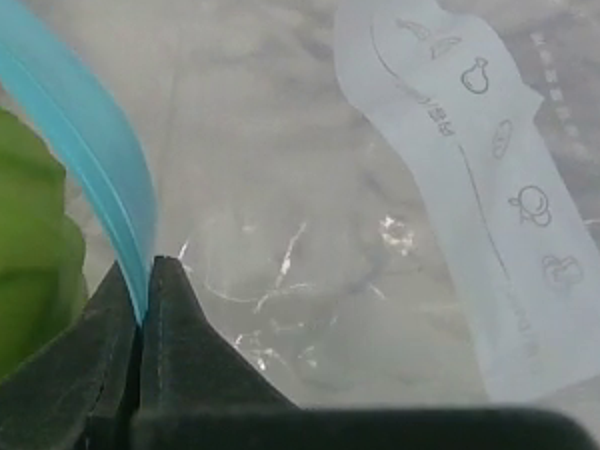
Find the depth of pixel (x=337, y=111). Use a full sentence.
From where the picture was taken, pixel (x=337, y=111) is about 38 centimetres away.
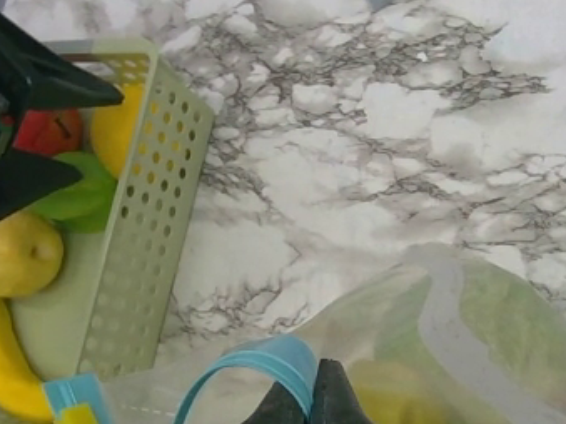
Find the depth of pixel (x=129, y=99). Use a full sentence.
From where the picture was taken, pixel (x=129, y=99) is about 49 centimetres away.
